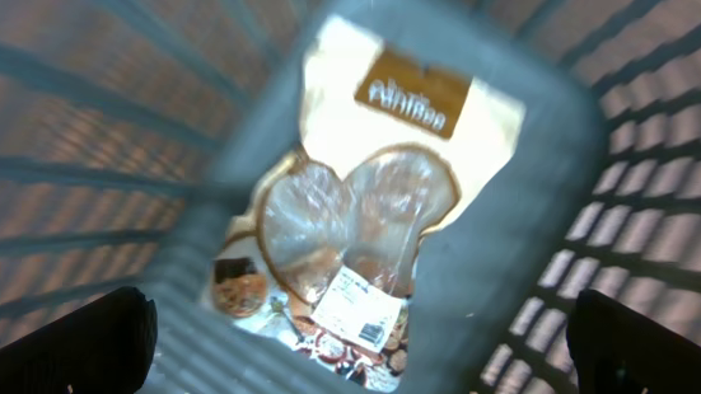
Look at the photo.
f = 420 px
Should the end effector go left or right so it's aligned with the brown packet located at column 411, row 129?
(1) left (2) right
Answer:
2
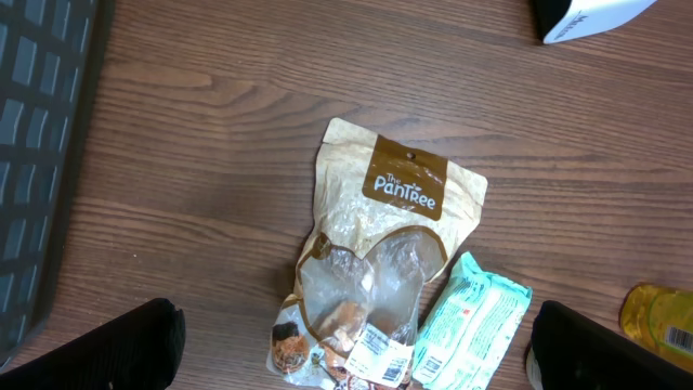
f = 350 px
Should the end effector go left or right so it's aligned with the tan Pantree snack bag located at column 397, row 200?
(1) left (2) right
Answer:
2
